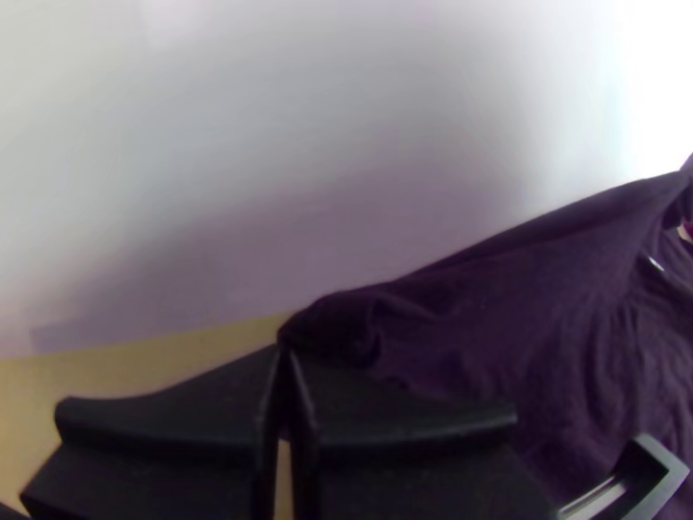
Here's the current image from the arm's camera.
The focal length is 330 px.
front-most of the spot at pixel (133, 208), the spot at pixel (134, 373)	the spot at pixel (134, 373)
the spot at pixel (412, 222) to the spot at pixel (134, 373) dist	31.0 centimeters
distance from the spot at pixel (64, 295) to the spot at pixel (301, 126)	31.3 centimeters
